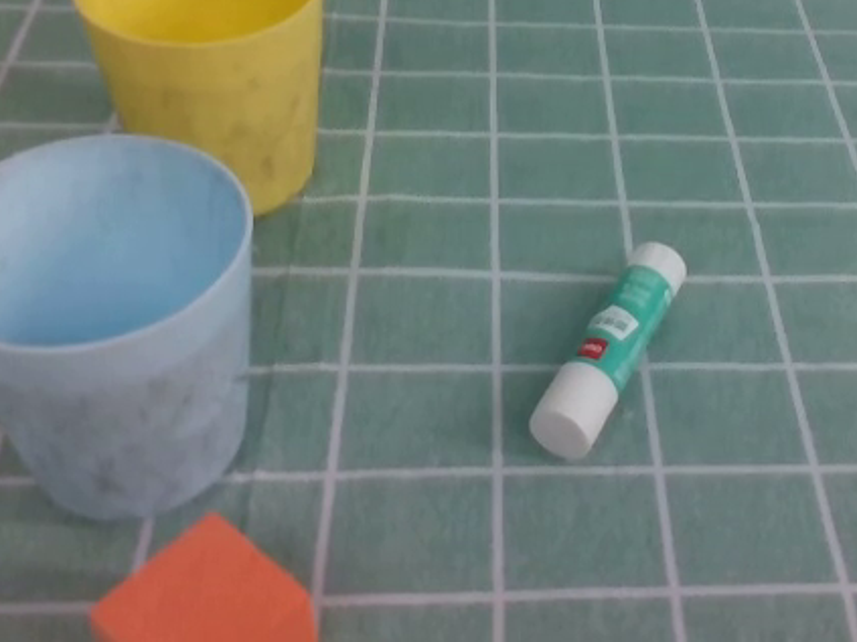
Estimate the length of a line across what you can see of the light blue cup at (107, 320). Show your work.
Actual size ≈ 11.3 cm
Edges: (107, 134), (107, 519)
Apparent size = 519 − 134 = 385 px
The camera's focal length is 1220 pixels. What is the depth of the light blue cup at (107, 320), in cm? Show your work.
Depth = focal length × actual size ÷ apparent size = 1220 × 11.3 ÷ 385 = 35.8 cm
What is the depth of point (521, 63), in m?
0.548
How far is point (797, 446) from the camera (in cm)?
40.7
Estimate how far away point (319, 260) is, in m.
0.448
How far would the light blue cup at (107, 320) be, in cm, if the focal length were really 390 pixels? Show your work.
Depth = focal length × actual size ÷ apparent size = 390 × 11.3 ÷ 385 = 11.4 cm
